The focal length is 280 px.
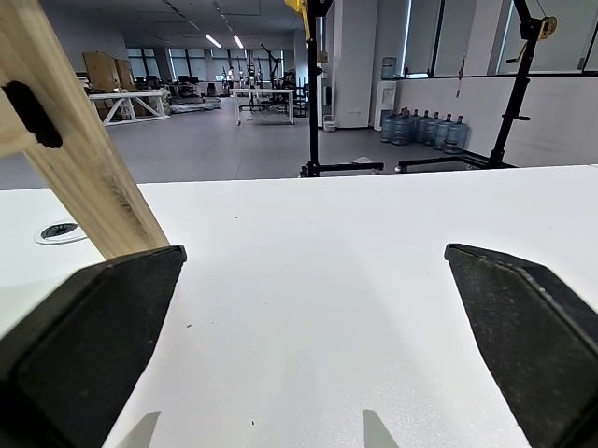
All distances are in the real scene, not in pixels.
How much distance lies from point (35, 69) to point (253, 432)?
0.186m

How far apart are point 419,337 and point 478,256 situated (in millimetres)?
95

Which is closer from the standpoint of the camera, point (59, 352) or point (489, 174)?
point (59, 352)

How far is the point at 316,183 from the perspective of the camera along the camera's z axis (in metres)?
0.372

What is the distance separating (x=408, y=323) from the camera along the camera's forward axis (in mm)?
167

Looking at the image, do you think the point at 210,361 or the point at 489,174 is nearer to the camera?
the point at 210,361

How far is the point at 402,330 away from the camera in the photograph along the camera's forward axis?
163 mm

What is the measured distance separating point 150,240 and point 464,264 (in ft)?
0.620

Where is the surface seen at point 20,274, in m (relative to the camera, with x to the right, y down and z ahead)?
(-0.211, 0.027, 0.205)

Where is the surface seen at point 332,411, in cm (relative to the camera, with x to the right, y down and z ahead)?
(1.0, 7.5, 12.3)

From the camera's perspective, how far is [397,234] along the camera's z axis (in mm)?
256

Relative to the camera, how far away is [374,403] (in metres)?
0.127

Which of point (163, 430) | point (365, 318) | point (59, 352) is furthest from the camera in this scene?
point (365, 318)

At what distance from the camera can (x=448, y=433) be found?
11.6 centimetres

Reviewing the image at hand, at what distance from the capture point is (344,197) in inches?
13.07

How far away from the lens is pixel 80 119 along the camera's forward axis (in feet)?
0.471

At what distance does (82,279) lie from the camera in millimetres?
64

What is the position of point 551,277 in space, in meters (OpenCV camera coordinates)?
(0.055, 0.009, 0.064)

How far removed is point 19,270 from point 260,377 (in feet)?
0.694

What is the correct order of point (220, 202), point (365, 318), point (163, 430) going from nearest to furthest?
point (163, 430)
point (365, 318)
point (220, 202)

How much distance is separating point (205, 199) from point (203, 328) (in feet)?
0.649

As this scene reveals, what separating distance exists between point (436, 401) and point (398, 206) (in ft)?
0.704

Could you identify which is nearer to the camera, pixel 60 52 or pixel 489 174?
pixel 60 52
